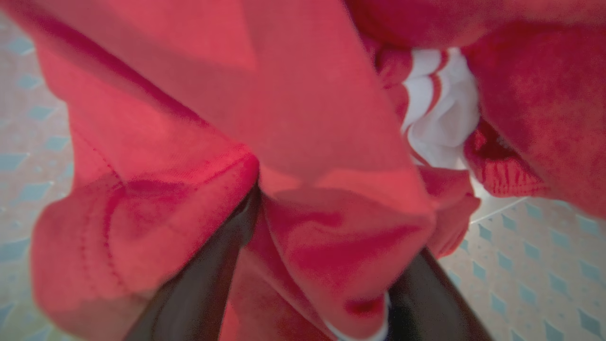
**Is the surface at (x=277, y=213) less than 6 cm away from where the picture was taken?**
nope

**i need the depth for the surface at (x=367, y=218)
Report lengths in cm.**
6.9

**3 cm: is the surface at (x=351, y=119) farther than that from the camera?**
yep

